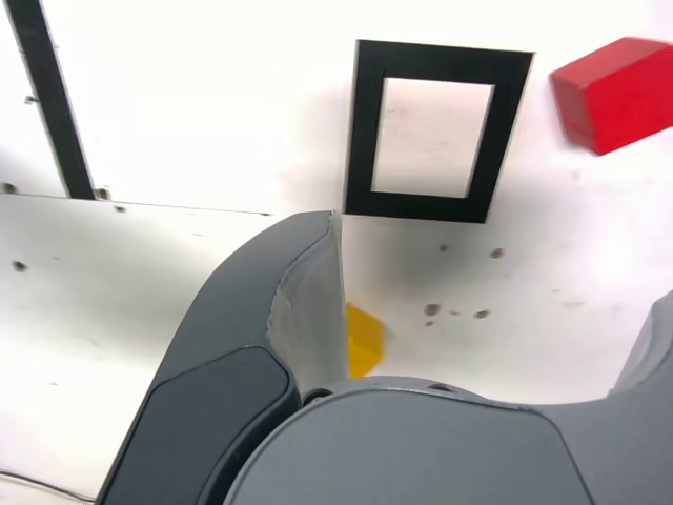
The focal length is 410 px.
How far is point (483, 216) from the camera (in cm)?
27.5
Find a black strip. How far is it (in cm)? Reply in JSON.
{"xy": [43, 79], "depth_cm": 23.9}
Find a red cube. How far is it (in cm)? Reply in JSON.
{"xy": [613, 94], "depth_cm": 19.4}
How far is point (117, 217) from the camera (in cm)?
28.6
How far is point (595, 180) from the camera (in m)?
0.259
